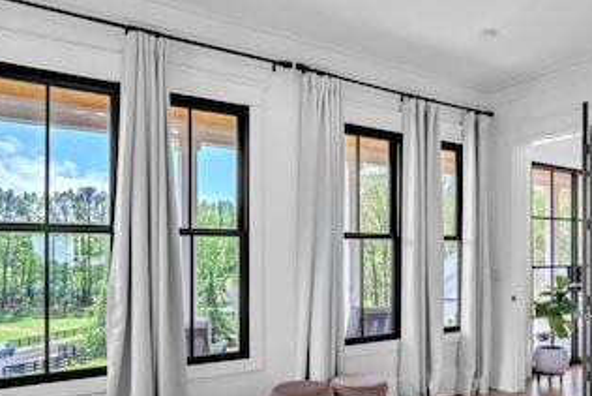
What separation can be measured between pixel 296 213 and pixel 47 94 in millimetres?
1653

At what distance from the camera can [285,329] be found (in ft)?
12.3

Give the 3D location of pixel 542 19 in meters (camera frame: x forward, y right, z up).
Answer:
(3.41, 1.66, 1.18)

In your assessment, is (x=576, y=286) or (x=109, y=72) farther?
(x=576, y=286)

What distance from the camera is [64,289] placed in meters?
3.30

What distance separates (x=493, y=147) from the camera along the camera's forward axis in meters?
4.85

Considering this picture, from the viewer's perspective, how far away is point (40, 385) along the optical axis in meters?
3.09

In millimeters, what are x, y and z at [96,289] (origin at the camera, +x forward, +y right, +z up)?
(3362, -1167, -572)

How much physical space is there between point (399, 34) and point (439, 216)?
151 cm

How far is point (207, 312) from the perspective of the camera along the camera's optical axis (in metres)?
3.65

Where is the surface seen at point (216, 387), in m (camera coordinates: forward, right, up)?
(3.50, -0.50, -1.26)

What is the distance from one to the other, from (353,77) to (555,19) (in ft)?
5.00

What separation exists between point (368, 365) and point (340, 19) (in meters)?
2.59

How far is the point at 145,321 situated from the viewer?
316 centimetres

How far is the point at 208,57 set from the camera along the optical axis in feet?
12.1

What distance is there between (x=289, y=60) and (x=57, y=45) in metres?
1.45

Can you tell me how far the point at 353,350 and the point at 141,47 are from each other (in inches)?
101

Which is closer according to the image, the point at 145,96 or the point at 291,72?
the point at 145,96

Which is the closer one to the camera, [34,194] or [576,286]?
[34,194]

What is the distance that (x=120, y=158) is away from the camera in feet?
10.8

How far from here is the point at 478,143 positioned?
4728 mm
